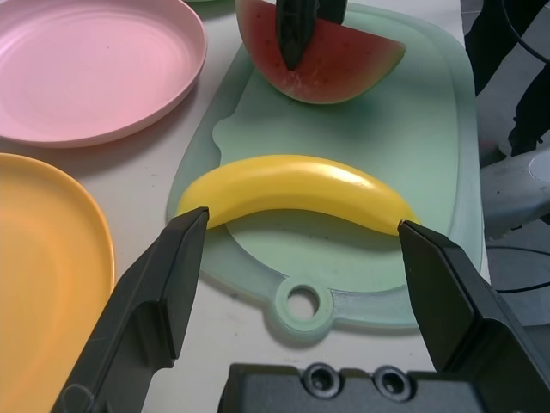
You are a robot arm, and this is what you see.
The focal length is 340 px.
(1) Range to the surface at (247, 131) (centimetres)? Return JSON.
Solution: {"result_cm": 28}
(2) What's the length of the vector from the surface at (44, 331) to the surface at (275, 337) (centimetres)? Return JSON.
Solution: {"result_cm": 13}
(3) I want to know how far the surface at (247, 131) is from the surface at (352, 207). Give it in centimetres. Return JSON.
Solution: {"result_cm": 11}
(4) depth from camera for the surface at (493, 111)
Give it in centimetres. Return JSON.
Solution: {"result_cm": 132}
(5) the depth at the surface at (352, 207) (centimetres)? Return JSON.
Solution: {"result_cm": 22}
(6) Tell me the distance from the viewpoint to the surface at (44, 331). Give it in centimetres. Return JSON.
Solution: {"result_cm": 19}
